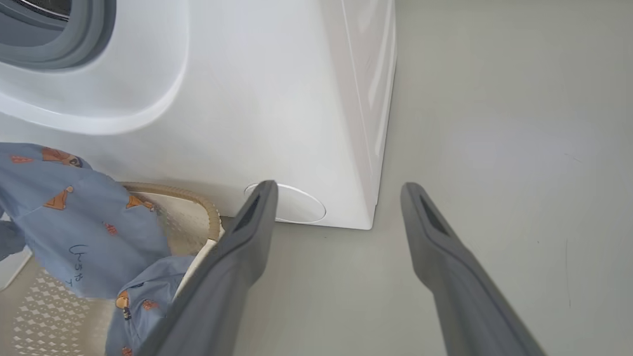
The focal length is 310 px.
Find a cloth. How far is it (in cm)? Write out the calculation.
Position in the image: (88, 227)
Opposite edges: (37, 260), (65, 152)
Size in pixels = √((65 − 37)² + (260 − 152)²) = 112 px
Actual size ≈ 11.3 cm
Distance from the camera = focal length × actual size ÷ size in pixels = 310 × 11.3 ÷ 112 = 31.3 cm
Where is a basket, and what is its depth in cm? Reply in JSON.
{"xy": [34, 326], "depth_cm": 37.0}
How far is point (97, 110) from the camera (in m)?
0.351
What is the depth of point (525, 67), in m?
0.574
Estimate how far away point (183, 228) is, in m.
0.444
